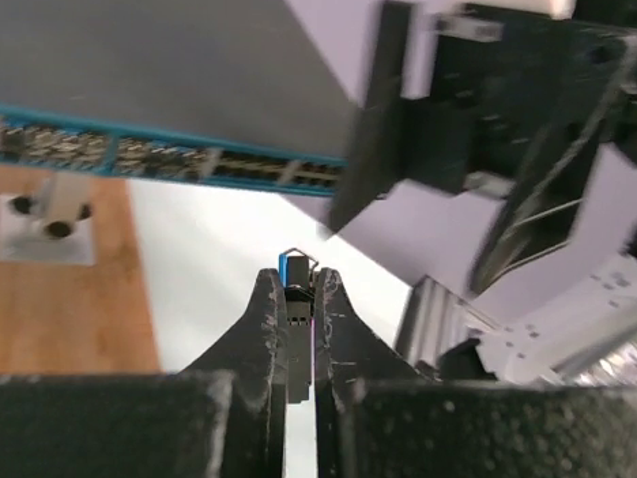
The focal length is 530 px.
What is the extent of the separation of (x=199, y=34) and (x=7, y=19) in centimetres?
15.5

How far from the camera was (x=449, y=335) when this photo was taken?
0.869 metres

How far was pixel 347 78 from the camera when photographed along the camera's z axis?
825 millimetres

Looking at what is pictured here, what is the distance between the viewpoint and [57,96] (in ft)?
1.002

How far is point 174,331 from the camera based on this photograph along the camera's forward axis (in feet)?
2.009

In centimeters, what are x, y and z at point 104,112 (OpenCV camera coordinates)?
(-12.9, -7.6, 31.5)

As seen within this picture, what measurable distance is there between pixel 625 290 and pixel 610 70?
368mm

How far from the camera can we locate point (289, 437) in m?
0.078

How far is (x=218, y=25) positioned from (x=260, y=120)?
0.141 m

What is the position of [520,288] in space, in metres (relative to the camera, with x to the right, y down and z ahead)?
(0.342, 0.083, 0.908)

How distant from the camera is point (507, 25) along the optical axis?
0.859 ft

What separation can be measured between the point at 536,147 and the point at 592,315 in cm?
37.6

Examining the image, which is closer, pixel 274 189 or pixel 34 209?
pixel 274 189

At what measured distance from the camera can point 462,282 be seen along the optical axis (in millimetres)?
951

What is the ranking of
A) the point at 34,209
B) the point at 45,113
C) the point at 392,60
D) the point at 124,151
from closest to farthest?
the point at 392,60, the point at 45,113, the point at 124,151, the point at 34,209

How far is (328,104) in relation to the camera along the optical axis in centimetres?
47.1

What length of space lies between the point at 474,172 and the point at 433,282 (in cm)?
67.5

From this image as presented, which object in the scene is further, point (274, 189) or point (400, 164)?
point (274, 189)

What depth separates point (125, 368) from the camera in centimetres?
54.1

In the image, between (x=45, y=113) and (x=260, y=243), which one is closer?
(x=45, y=113)

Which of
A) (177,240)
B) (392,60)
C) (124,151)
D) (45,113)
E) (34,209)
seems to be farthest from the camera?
(177,240)

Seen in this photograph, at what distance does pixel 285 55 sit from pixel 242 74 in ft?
0.280

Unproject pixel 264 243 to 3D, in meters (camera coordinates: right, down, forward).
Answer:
(-0.081, 0.006, 0.803)
